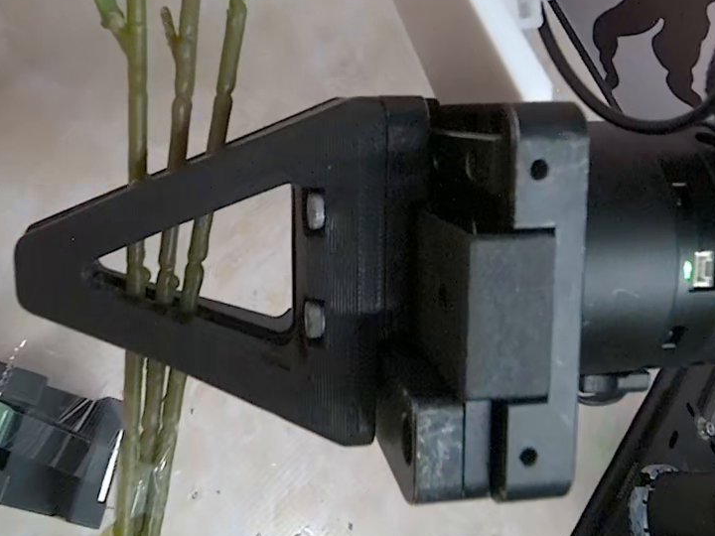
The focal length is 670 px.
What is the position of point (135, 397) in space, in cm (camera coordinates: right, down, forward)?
(-5.1, 2.7, 15.1)

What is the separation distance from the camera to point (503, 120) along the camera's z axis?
0.11m

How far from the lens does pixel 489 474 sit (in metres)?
0.12

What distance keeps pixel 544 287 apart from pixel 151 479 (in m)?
0.10

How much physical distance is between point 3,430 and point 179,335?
0.437ft

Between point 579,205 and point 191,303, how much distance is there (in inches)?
3.31

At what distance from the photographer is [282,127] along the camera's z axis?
13.0cm

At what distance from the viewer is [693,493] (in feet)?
1.50

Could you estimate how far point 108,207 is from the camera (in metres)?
0.13

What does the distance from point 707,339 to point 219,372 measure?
106 mm

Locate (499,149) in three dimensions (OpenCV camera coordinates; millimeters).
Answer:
(23, -19, 112)

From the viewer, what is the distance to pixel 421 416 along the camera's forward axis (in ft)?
0.39

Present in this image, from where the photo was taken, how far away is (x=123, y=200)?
0.439 feet

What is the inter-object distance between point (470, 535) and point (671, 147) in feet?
1.03

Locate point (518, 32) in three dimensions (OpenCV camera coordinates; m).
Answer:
(0.031, -0.043, 0.128)

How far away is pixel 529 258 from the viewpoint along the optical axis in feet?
0.36

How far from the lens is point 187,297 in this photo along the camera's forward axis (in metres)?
0.15
